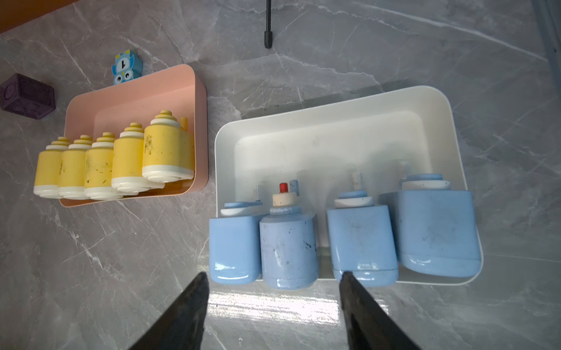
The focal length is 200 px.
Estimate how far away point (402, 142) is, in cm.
24.3
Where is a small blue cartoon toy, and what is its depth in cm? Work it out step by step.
Pixel: (127, 67)
Edges: (112, 70), (141, 60)
Size in the image = sqrt((141 - 112)^2 + (70 - 60)^2) = 31 px
Actual size ≈ 5.8 cm
Depth = focal length * actual size / size in the image = 200 * 5.8 / 31 = 37.4 cm
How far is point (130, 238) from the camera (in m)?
0.333
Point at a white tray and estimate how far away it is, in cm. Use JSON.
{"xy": [312, 145], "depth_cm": 27.1}
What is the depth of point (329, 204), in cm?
25.4
